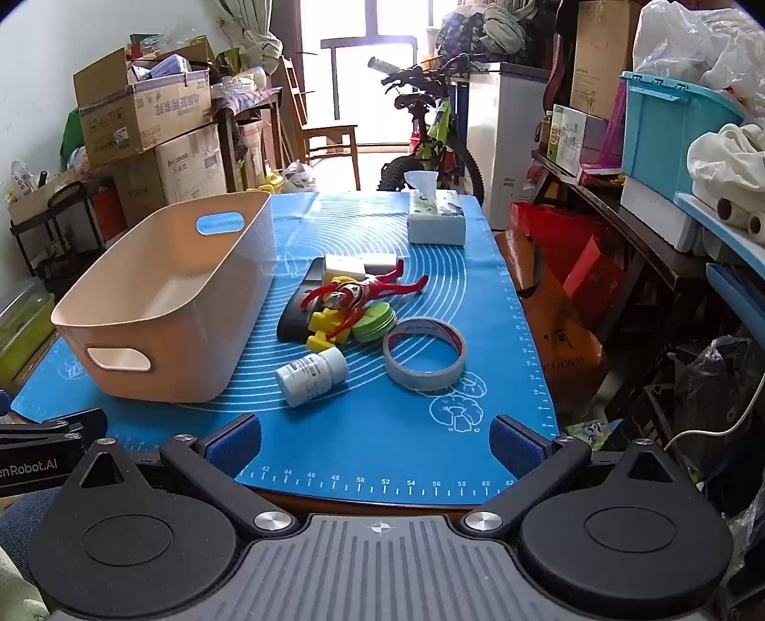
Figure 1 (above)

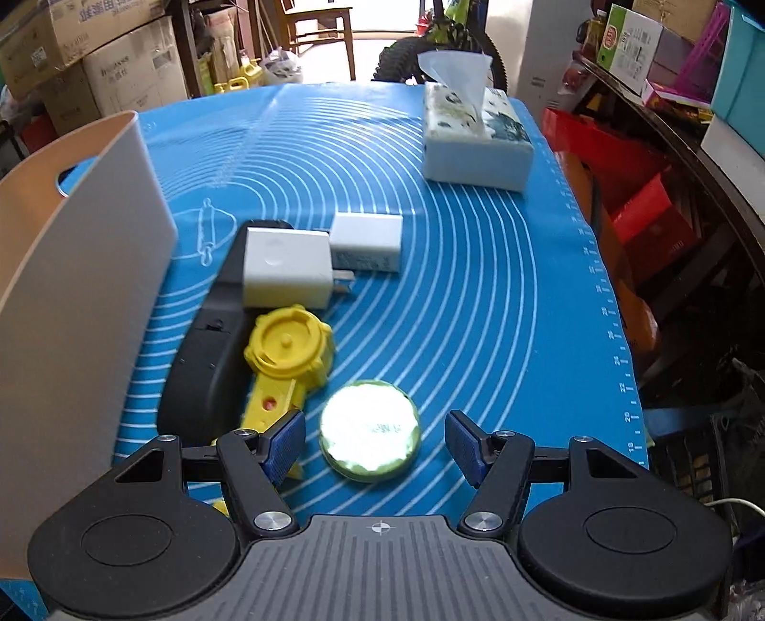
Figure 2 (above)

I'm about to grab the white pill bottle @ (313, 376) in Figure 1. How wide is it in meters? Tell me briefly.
Looks like 0.037 meters.

